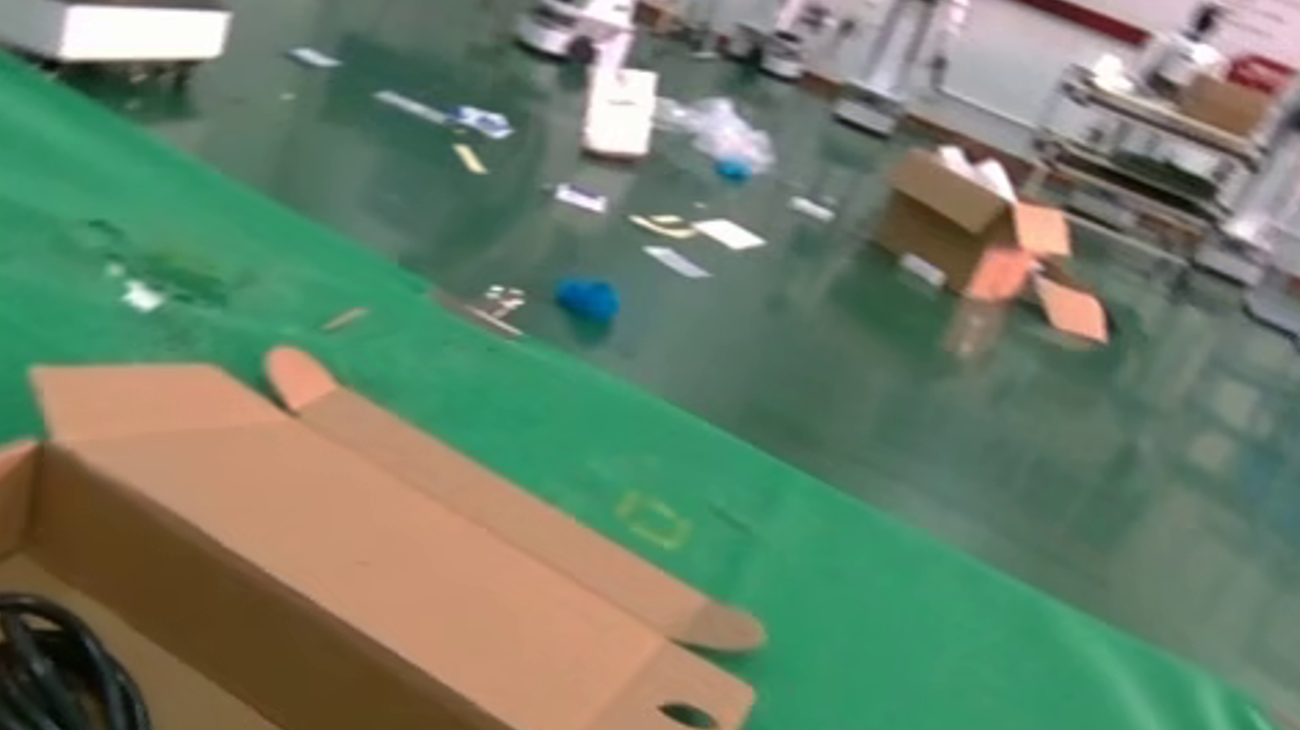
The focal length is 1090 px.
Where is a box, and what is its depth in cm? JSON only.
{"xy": [1218, 100], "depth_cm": 588.0}
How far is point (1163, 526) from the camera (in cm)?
290.5
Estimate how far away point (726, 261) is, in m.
3.624
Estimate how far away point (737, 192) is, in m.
4.486
